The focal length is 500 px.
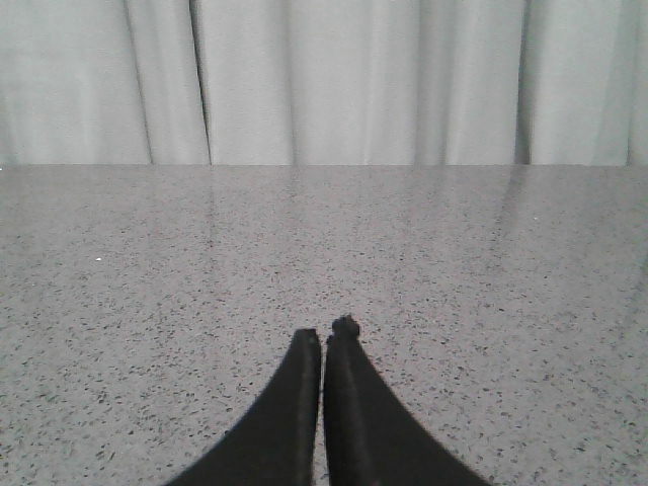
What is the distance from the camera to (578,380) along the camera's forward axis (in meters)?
0.26

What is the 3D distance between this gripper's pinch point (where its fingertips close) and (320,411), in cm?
7.2

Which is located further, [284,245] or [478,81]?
[478,81]

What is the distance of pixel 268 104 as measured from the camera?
2.016 ft

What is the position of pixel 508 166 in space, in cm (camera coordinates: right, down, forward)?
(23.9, -7.3, 65.0)

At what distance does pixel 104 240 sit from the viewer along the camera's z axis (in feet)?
1.37

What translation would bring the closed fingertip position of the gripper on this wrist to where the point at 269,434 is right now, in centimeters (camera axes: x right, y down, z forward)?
(-0.7, -0.3, -4.4)

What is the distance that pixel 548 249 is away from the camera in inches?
16.24

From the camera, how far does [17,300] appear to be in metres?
0.33

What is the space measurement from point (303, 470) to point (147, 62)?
61.2 centimetres

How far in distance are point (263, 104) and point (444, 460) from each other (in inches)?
22.88

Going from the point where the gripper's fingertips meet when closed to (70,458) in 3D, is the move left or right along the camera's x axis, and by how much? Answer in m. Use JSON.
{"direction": "left", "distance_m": 0.105}

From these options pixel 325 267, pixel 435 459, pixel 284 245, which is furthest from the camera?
pixel 284 245

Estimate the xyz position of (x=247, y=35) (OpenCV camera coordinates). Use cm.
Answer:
(-8.9, -21.7, 58.2)

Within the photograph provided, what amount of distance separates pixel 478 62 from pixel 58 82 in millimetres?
500

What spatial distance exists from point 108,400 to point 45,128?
483 mm

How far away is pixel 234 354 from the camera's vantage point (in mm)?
276

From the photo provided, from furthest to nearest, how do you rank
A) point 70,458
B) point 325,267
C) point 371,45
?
point 371,45 → point 325,267 → point 70,458

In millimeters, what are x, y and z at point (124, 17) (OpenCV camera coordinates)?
(-229, -234, 576)

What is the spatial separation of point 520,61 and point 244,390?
0.58 m

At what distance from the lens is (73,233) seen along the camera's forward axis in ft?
1.41

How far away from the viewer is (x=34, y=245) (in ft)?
1.34

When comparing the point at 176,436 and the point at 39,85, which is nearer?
the point at 176,436

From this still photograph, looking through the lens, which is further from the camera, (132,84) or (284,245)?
(132,84)

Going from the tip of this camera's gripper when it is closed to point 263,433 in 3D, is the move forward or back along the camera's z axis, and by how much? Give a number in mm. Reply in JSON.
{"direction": "back", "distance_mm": 44}

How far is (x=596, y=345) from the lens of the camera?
289 millimetres

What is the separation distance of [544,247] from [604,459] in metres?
0.23
